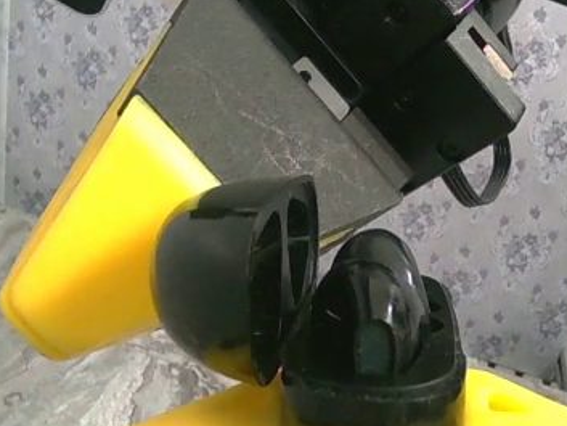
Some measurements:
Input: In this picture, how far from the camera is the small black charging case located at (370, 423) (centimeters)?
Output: 6.1 centimeters
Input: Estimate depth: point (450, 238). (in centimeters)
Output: 67.7 centimeters
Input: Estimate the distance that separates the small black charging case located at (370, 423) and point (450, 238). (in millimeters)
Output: 640 millimeters
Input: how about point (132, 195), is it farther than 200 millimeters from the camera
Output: nope
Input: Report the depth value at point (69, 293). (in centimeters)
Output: 10.6 centimeters
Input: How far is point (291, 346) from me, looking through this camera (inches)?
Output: 2.8 inches
